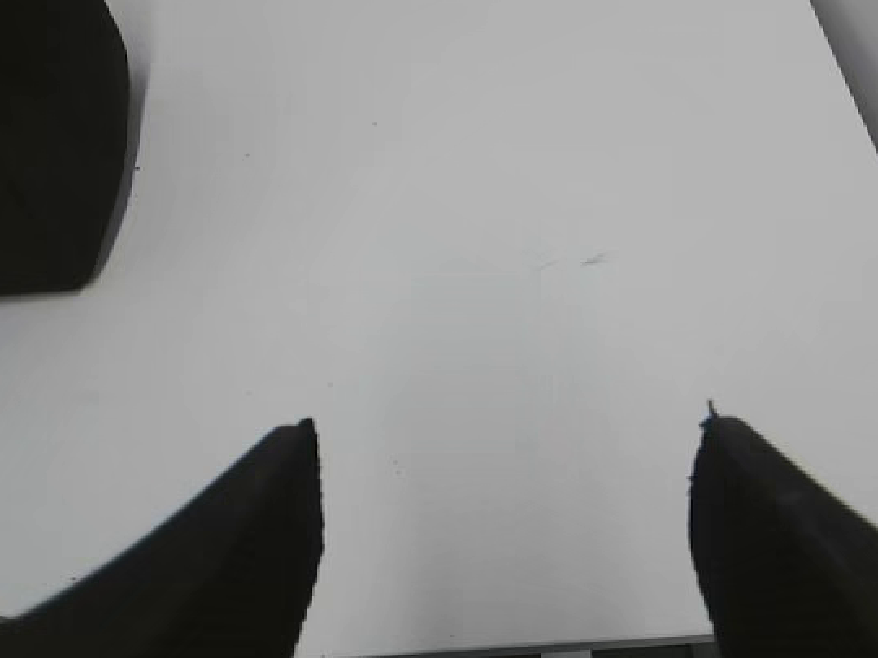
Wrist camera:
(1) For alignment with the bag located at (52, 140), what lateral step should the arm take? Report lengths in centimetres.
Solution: Close to 19 centimetres to the left.
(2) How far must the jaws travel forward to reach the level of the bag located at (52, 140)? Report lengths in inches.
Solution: About 10 inches.
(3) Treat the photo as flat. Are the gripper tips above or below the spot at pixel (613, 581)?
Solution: The gripper tips appear above the spot at pixel (613, 581) in the photo.
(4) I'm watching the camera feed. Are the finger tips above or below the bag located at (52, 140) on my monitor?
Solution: In the picture, the finger tips are below the bag located at (52, 140).
